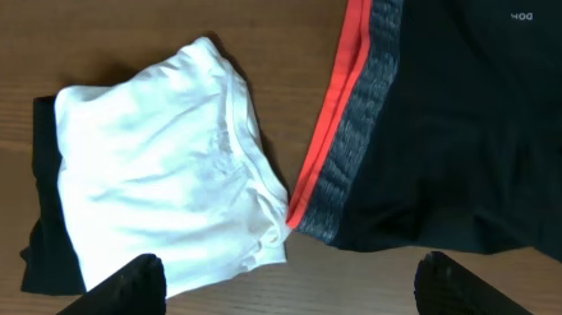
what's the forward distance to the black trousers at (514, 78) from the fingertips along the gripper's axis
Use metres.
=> 0.351
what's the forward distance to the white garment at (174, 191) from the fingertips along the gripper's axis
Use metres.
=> 0.247
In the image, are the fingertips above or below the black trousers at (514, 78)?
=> below
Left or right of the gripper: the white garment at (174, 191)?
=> left
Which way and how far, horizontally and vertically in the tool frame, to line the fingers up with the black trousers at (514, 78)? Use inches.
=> 9.4 to the right / 3.0 down
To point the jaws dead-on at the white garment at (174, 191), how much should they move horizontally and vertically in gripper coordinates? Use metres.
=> 0.108 to the left / 0.150 down
